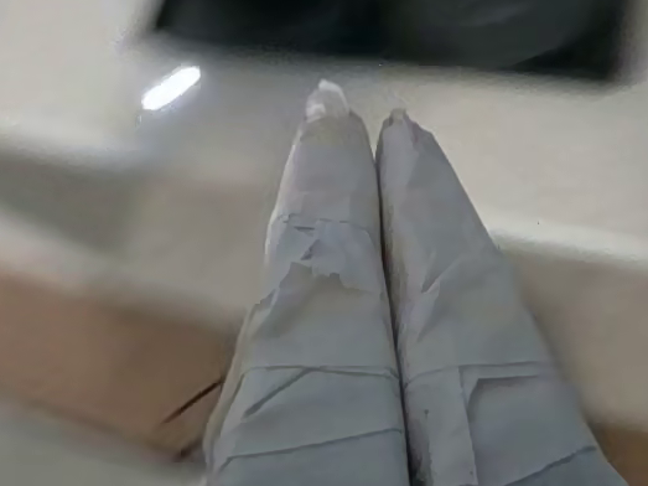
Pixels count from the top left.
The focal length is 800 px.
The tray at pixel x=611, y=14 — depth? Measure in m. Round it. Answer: ~0.49 meters
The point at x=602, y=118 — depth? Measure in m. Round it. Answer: ~0.48 meters
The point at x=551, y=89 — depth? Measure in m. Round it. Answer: ~0.49 meters
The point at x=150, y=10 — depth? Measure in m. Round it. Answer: ~0.62 meters
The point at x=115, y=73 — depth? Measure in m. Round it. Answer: ~0.61 meters
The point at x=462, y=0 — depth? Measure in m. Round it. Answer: ~0.52 meters
